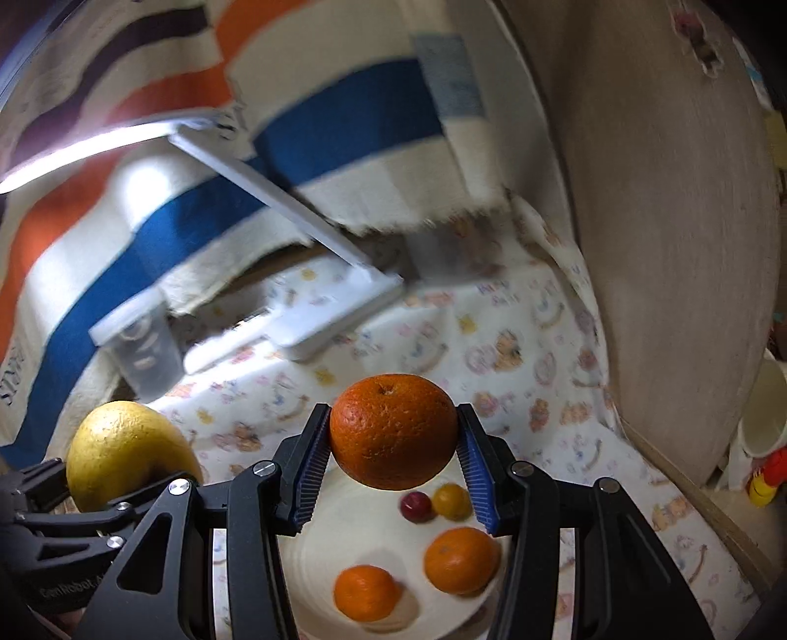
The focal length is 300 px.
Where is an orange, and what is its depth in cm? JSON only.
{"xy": [394, 427], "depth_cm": 9.3}
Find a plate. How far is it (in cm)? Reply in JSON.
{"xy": [356, 525], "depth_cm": 22.6}
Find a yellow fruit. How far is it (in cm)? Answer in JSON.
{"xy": [449, 500], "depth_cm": 20.7}
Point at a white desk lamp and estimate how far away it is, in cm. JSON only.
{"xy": [304, 327], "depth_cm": 23.9}
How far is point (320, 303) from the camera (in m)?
0.271
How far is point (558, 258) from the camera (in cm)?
24.3
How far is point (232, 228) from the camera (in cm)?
27.7
